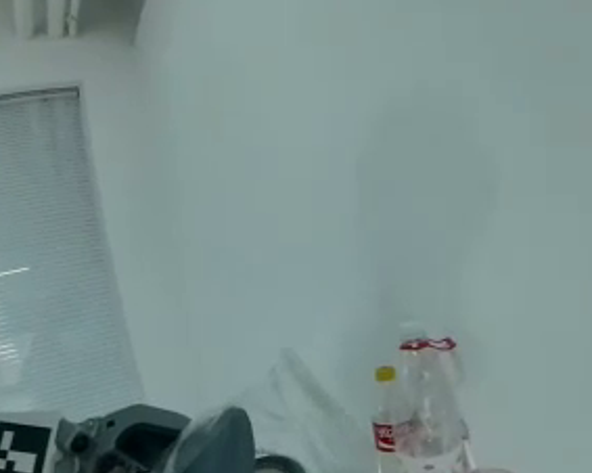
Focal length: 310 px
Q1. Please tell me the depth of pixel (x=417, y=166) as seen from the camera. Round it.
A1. Approximately 42 cm.

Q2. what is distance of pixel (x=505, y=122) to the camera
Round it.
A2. The camera is 33 cm from pixel (x=505, y=122).

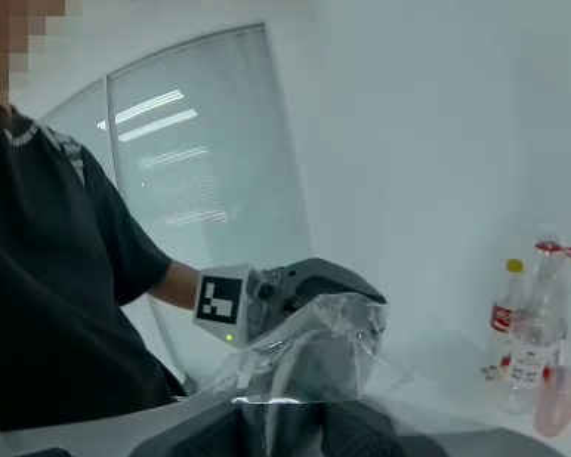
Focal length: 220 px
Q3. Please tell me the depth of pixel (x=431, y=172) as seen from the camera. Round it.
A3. Approximately 50 cm.

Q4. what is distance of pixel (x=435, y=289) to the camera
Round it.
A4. The camera is 52 cm from pixel (x=435, y=289).

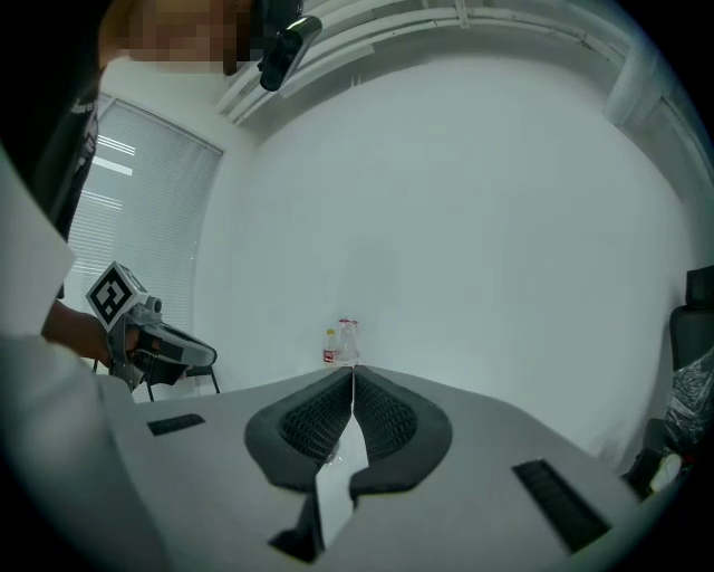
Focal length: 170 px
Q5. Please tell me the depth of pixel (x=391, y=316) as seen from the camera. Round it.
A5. Approximately 58 cm.

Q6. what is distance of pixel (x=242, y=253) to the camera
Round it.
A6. The camera is 104 cm from pixel (x=242, y=253).

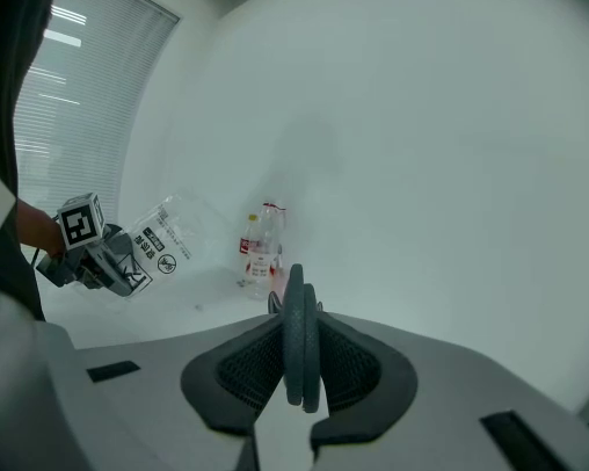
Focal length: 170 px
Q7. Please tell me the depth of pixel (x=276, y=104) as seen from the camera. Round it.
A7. Approximately 52 cm.

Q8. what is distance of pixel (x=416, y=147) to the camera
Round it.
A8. The camera is 34 cm from pixel (x=416, y=147).

